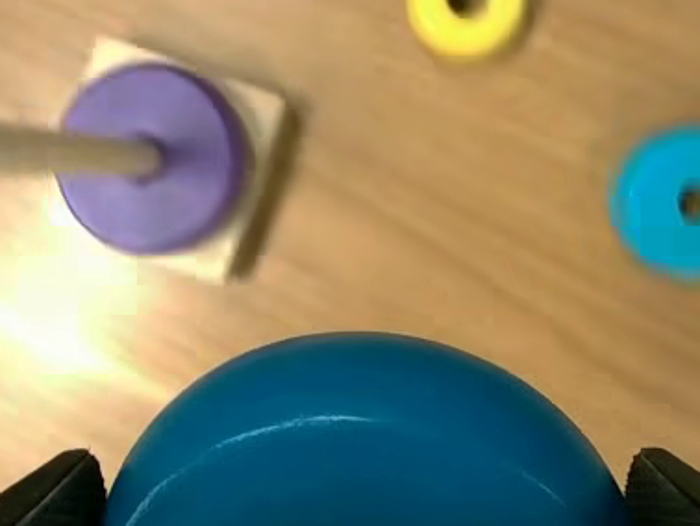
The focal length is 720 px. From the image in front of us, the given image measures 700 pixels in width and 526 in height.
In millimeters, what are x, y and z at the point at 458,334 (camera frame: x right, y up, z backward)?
(48, -31, -320)

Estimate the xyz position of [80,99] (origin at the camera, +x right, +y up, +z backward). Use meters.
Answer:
(-0.106, 0.065, -0.281)

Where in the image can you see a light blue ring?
(650, 199)

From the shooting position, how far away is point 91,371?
0.337m

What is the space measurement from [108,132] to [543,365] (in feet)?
0.681

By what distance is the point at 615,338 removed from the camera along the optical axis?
0.314 metres

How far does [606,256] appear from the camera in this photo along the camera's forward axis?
0.310 m

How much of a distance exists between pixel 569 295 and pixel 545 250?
22 millimetres

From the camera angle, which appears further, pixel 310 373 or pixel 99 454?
pixel 99 454

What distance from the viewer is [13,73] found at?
32.4 cm

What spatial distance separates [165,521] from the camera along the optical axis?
3.28 inches

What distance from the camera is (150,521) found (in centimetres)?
8.3

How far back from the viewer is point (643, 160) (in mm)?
285

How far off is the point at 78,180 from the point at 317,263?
0.105 m

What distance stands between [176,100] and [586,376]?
209 millimetres

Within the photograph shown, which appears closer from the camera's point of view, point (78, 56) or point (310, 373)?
point (310, 373)

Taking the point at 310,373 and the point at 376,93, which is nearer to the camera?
the point at 310,373

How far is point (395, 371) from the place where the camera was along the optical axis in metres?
0.084
